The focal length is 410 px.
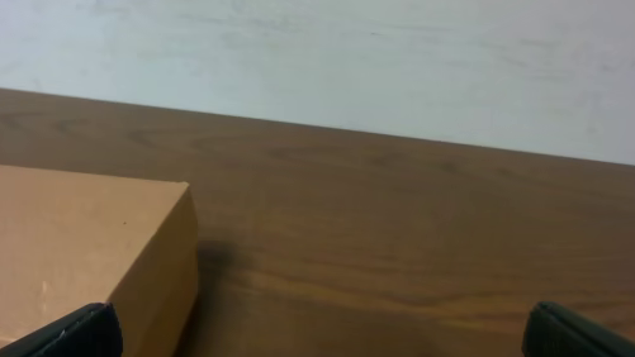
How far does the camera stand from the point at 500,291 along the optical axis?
1.135 feet

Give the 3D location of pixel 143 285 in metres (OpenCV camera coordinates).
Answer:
(-0.090, 0.056, 0.212)

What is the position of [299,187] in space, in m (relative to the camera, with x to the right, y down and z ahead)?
(-0.020, 0.011, 0.468)

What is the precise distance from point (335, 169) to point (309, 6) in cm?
21.6

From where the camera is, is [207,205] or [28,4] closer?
[207,205]

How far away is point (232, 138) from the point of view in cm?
56.6

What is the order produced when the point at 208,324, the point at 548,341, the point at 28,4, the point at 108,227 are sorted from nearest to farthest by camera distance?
the point at 548,341 < the point at 108,227 < the point at 208,324 < the point at 28,4

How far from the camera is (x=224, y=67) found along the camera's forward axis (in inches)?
23.43

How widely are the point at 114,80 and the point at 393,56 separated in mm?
424

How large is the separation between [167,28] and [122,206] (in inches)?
16.55

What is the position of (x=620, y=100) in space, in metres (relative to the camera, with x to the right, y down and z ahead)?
(0.405, -0.104, 0.547)

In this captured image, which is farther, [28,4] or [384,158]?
[28,4]

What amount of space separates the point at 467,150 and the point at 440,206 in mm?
173

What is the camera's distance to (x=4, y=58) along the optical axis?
0.653 meters

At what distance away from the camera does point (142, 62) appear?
61.2 cm

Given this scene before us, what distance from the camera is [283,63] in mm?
579

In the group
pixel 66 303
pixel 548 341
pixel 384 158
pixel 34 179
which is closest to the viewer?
pixel 548 341

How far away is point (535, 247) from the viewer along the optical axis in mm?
403

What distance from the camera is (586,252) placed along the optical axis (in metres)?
0.403

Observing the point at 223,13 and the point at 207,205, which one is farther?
the point at 223,13

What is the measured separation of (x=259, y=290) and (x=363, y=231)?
12.7cm

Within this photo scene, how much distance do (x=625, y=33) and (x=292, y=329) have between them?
53.8 centimetres

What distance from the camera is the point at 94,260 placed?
20.1 cm
